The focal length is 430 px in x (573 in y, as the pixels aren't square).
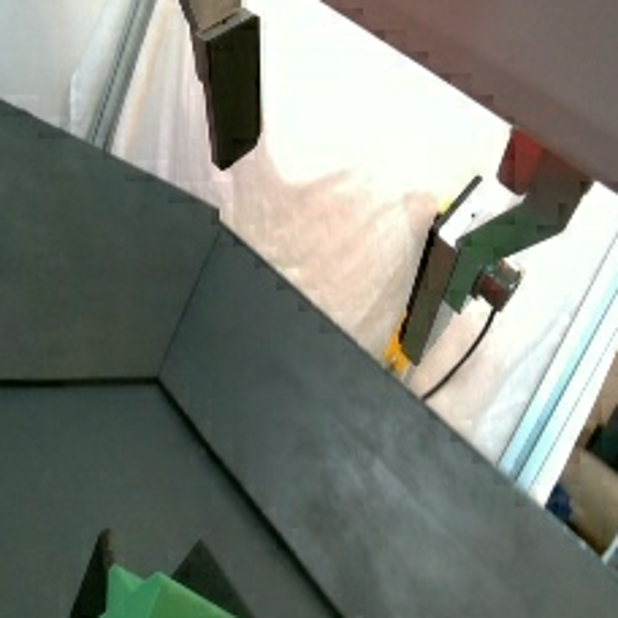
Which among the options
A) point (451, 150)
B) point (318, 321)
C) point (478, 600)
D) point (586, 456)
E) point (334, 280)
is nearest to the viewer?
point (478, 600)

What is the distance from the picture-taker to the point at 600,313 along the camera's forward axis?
0.499 m

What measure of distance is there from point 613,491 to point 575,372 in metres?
1.961

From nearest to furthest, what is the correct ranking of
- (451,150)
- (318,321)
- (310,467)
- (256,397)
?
1. (310,467)
2. (256,397)
3. (318,321)
4. (451,150)

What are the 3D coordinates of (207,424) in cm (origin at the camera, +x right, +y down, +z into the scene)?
(-11.8, 10.0, 48.7)

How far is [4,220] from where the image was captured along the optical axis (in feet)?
1.250

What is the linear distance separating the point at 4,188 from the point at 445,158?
1.776 feet

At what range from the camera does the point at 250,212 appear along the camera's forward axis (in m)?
0.751

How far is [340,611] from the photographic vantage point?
1.279ft

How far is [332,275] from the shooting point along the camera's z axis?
2.210 feet

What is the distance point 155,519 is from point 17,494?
10.7cm

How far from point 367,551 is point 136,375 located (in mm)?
297

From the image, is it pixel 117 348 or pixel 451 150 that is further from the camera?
pixel 451 150

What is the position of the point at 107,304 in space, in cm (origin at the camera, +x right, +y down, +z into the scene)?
(-22.8, -0.3, 46.7)

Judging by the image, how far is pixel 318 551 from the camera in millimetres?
416

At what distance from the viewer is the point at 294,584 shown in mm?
398

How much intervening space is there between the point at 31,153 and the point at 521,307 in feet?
1.908

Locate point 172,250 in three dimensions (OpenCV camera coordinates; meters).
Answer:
(-0.184, -0.059, 0.563)

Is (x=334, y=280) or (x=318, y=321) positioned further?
(x=334, y=280)

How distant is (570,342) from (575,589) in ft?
0.675

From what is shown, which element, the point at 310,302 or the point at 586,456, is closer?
the point at 310,302

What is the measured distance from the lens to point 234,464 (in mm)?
462

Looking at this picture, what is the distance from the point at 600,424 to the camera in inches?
145.75
